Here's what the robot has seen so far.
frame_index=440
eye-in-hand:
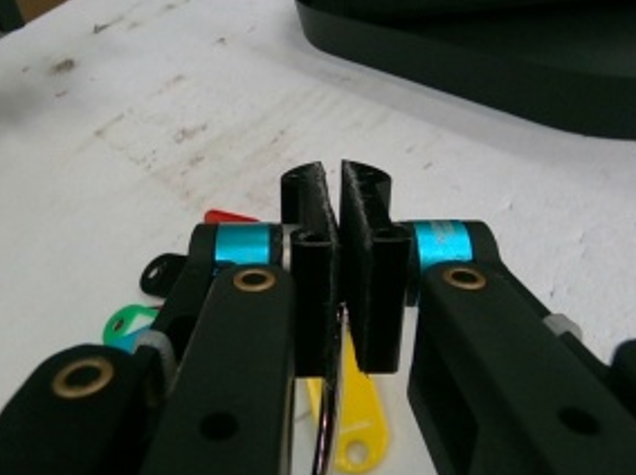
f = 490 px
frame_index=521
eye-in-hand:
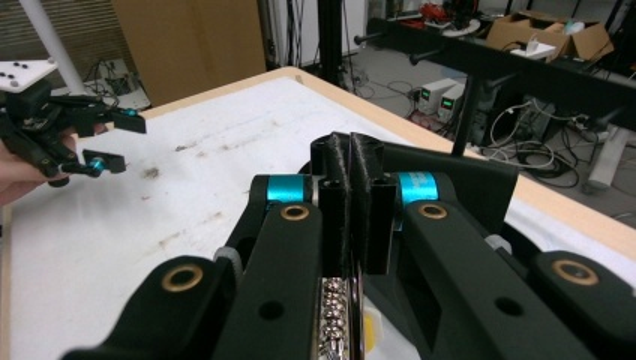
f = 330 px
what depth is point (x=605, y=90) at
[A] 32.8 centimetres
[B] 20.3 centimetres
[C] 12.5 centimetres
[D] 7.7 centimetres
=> B
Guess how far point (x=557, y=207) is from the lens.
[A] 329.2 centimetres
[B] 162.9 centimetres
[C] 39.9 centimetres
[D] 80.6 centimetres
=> C
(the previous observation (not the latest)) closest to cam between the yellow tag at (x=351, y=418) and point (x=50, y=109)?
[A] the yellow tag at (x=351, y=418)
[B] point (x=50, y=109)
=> A
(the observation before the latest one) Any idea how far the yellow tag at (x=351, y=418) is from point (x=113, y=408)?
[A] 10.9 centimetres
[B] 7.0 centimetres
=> A
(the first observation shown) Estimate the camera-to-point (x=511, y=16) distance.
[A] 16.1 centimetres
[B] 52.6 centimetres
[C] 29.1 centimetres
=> C
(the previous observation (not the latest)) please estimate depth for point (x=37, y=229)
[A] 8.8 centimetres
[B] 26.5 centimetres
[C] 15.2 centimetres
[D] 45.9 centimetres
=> B
